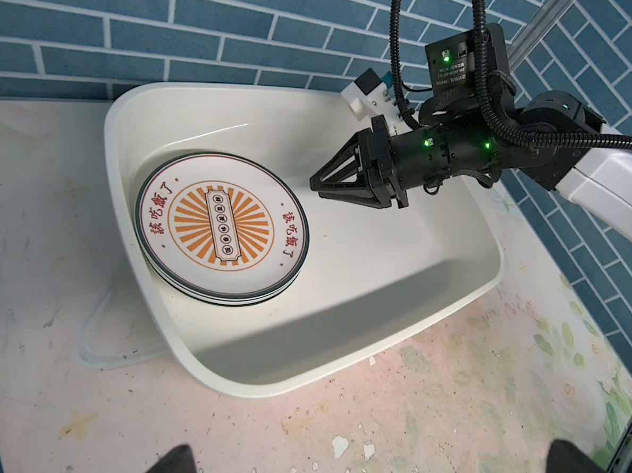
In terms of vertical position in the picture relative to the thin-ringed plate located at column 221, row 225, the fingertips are further down.
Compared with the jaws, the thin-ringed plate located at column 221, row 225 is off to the left.
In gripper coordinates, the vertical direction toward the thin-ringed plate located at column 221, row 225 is down.
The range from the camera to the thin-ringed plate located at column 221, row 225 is 0.398 m.
